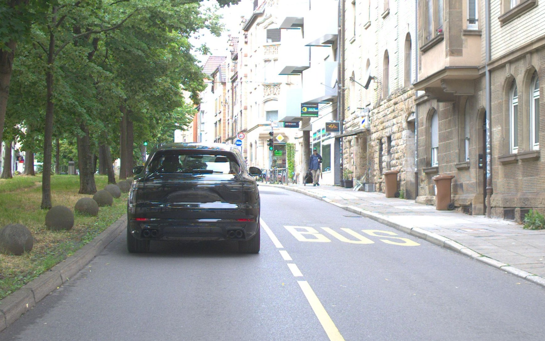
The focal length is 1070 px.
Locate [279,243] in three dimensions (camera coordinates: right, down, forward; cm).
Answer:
(11, 123, 1813)

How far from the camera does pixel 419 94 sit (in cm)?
3520

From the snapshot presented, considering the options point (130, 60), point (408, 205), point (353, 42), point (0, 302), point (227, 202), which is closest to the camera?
point (0, 302)

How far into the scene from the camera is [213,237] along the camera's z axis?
1481 cm

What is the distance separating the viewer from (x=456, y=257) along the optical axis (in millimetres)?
17094

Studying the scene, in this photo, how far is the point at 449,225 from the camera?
73.9 ft

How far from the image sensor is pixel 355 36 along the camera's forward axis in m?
50.5

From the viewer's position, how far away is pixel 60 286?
37.7 feet

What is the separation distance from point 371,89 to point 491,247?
2814cm

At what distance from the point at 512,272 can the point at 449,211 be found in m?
12.6

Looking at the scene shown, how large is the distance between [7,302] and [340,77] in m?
41.5

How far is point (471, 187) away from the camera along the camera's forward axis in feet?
90.9

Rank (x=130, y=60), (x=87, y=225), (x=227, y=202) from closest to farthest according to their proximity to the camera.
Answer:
(x=227, y=202) < (x=87, y=225) < (x=130, y=60)

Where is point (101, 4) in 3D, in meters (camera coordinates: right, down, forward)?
(-3.62, -3.49, 22.68)

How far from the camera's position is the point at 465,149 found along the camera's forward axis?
28.5 metres

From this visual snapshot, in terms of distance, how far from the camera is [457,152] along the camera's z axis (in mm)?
29353

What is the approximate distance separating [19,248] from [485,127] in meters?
15.3

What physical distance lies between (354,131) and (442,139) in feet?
59.0

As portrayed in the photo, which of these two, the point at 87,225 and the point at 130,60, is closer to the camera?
the point at 87,225

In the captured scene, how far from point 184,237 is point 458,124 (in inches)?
628

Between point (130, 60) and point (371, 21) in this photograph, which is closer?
point (130, 60)

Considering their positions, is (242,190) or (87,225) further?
(87,225)

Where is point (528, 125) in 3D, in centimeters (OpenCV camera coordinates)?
(545, -94, 2281)
